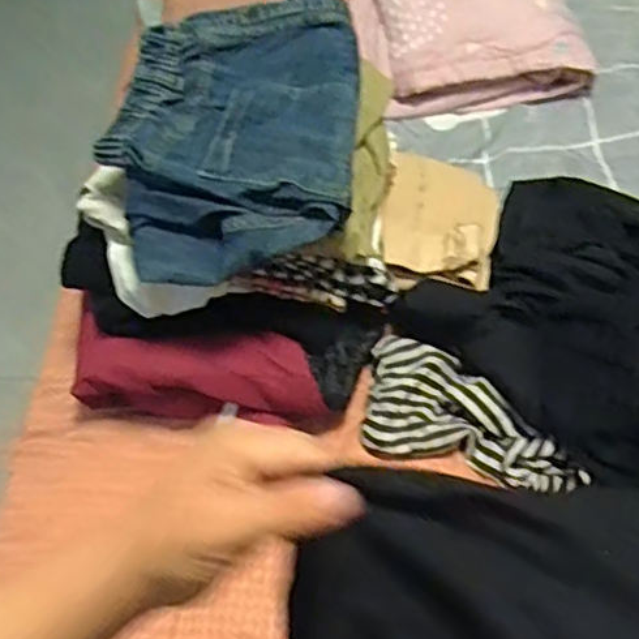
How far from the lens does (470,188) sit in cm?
98.2

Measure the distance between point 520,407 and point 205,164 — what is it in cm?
44.3

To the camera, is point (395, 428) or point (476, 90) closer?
point (395, 428)

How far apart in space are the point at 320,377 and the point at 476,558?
1.845 feet

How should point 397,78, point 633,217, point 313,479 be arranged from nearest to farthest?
1. point 313,479
2. point 633,217
3. point 397,78

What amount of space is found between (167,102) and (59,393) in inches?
16.33

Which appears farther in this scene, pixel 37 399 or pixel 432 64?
pixel 432 64

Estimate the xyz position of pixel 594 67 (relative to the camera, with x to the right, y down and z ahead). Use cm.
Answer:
(40.5, -37.3, 110.2)

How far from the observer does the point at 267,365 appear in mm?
810

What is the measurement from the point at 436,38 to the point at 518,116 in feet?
0.559

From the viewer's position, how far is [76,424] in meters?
0.884

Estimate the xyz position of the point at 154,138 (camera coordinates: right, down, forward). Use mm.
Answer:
(-165, -181, 734)

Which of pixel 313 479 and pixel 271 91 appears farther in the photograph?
pixel 271 91

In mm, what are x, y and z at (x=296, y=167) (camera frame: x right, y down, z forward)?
(-23, -151, 734)

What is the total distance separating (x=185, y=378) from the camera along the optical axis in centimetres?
81.2

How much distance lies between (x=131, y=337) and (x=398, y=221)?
13.78 inches

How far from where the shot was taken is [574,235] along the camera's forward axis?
3.086 feet

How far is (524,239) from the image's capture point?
0.943 metres

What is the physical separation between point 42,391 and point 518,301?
621mm

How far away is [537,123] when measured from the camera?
111.6 centimetres

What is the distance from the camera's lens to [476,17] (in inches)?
44.06

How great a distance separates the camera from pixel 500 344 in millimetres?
875

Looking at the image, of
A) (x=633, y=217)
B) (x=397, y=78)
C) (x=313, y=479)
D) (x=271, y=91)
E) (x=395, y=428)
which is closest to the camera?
(x=313, y=479)
